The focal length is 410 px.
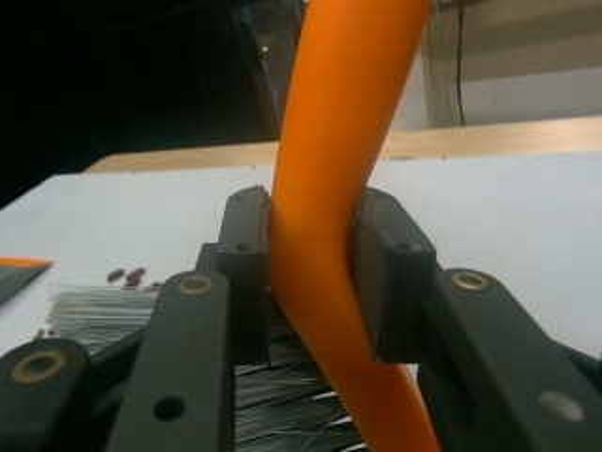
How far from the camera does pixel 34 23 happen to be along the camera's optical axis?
3.917 feet

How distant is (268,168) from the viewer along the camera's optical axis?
0.450m

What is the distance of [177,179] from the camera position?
493 millimetres

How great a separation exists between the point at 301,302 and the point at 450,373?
0.035 meters

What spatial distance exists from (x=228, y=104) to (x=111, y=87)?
16.13 inches

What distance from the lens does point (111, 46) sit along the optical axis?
4.370 feet

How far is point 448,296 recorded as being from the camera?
0.230 feet

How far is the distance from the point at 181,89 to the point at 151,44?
0.174m

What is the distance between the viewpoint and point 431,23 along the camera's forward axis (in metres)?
1.348

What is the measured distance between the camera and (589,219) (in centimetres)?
26.5

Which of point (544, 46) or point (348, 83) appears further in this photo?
point (544, 46)

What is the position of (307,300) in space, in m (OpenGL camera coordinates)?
(0.001, -0.017, -0.094)

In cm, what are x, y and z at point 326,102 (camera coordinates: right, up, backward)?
(0.5, 2.4, -8.1)

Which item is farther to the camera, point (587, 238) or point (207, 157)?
point (207, 157)

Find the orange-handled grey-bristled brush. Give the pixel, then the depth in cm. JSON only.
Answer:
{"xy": [337, 161], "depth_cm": 8.4}

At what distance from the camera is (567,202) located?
0.928ft

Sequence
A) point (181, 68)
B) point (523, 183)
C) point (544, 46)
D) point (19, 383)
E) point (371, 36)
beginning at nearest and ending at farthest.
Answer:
point (19, 383), point (371, 36), point (523, 183), point (544, 46), point (181, 68)

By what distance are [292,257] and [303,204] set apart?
12 mm
